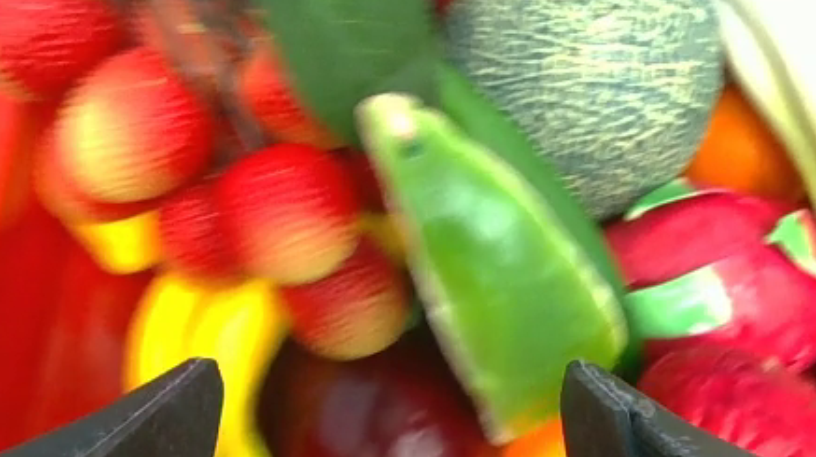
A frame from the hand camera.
(1) I need to center on the green melon at pixel (581, 23). Shift left or right?
Solution: right
(2) What is the depth value of the green melon at pixel (581, 23)? Round it.
Solution: approx. 25 cm
